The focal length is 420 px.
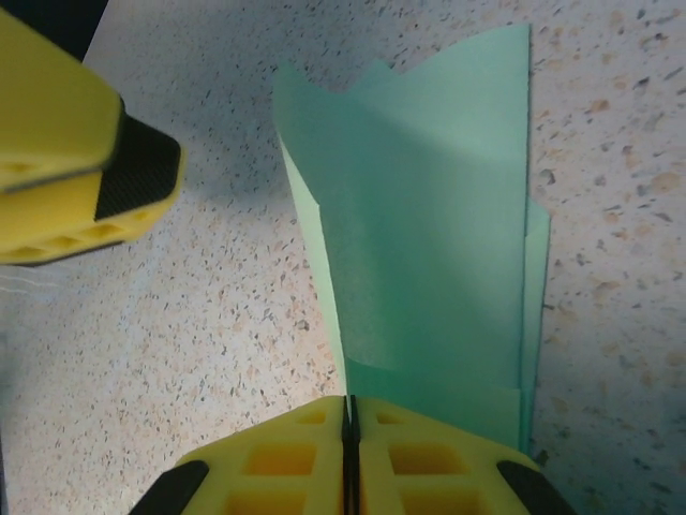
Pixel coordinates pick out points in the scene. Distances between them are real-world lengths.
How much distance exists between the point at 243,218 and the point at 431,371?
0.363 feet

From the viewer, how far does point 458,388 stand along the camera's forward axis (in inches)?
3.98

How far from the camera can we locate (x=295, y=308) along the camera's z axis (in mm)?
147

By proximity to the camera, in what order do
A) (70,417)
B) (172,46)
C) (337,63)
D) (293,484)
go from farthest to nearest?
(172,46)
(70,417)
(337,63)
(293,484)

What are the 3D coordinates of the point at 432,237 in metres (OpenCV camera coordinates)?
(0.024, -0.007, 0.116)

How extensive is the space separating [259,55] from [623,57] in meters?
0.171

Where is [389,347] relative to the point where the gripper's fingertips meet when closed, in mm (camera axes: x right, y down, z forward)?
(11, -11, 25)

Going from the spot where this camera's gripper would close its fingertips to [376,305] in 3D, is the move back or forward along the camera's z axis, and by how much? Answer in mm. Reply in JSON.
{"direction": "forward", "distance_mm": 31}

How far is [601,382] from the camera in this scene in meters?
0.083

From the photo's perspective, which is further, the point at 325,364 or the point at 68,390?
the point at 68,390

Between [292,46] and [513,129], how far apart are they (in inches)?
5.07

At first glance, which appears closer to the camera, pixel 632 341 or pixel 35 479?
pixel 632 341

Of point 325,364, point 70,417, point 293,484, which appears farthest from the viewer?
point 70,417

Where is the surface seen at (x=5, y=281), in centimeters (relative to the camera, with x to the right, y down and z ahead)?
(-37.7, 2.2, 46.3)

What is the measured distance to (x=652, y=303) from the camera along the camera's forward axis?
8.1cm

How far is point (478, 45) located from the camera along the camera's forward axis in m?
0.125

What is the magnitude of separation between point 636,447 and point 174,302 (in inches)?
7.37

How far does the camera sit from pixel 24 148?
0.222 feet

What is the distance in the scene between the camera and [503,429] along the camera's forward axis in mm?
92

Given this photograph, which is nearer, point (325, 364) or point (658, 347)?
point (658, 347)

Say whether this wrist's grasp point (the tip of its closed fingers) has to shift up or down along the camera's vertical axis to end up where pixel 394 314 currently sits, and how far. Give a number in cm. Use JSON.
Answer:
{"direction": "up", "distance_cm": 2.0}

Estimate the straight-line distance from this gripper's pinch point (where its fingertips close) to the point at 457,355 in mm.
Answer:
31

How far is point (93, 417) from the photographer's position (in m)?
0.228

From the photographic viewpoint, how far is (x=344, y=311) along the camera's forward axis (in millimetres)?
131

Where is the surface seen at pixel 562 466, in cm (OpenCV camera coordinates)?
(4.4, 4.1, 8.4)

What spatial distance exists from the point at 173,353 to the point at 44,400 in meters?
0.168

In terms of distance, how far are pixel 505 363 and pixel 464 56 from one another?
92mm
